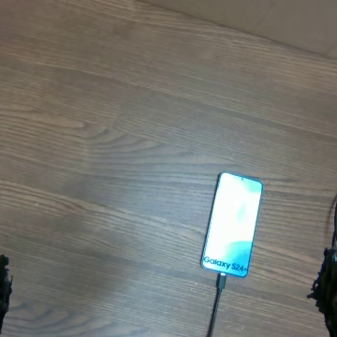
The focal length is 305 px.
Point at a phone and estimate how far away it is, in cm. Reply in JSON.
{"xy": [233, 225], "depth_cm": 48.9}
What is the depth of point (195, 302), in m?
0.47
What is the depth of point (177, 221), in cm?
48.6
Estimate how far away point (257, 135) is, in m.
0.53
